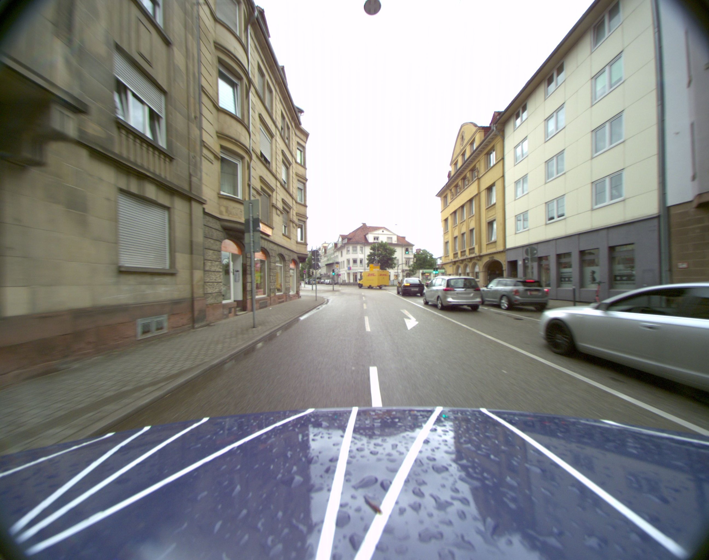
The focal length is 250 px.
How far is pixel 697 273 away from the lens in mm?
8681

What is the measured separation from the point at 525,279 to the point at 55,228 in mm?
22103

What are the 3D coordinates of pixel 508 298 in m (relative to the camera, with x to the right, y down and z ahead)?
(7.17, 0.75, 11.66)

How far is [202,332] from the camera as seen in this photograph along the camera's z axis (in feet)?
25.9

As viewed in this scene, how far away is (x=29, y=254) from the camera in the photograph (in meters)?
3.82

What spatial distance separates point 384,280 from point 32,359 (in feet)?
115

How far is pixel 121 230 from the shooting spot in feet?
18.6

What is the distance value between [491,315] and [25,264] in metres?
13.3

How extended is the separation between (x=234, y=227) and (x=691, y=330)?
11221mm

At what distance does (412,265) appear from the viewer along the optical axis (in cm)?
6282

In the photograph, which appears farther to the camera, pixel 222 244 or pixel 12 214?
pixel 222 244

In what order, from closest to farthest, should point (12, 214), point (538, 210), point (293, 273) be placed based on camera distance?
point (12, 214) → point (538, 210) → point (293, 273)

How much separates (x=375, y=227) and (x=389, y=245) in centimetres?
890

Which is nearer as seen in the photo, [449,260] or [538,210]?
[538,210]

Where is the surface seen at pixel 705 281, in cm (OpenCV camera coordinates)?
(1189, -6, 847)

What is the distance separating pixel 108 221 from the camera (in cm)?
523

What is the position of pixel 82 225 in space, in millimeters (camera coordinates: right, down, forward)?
(-5186, -1093, 4723)

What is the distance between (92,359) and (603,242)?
18742mm

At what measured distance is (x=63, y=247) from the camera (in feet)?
14.4

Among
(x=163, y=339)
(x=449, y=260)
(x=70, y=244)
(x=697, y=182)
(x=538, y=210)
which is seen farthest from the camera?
(x=449, y=260)

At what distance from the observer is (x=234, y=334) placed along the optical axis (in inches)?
300

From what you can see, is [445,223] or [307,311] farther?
[445,223]

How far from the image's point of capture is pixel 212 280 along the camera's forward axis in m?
8.74
